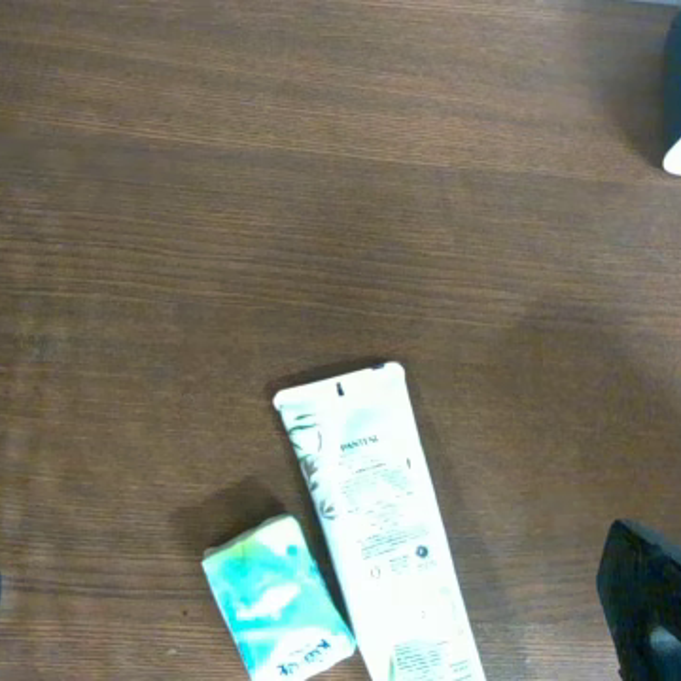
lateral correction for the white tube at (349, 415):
right
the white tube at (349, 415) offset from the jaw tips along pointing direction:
214 mm
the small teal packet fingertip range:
233 mm
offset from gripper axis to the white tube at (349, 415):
25 mm to the right; 111 mm down
